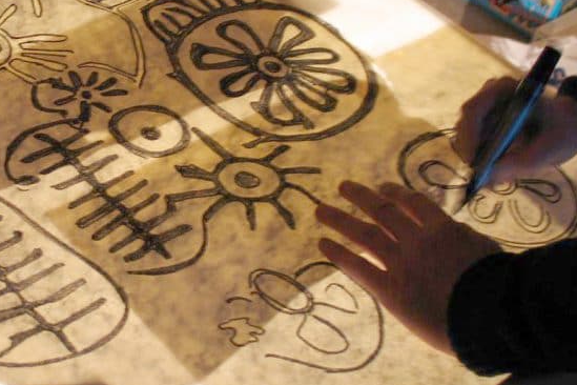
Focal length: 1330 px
1. Roughly how far is point (244,230) from the blue marker pen at pixel (510,121) in the actual scene, in inches?
Approximately 7.9 inches
2. Which of these two is further from the camera: point (137,88), point (373,366)?
Point (137,88)
3. How much distance separates the camera from point (465,199), in inches?
Approximately 39.1 inches
4. Estimate the camera's range to the blue marker pen at pixel (510,121). (in inches)
Approximately 36.6 inches
5. Not the pixel distance, the real one: how far is point (137,88) from point (465,199), in inches?
Approximately 10.5 inches
6. How far from the camera would you say point (244,230) is, in inches?
Approximately 37.9 inches
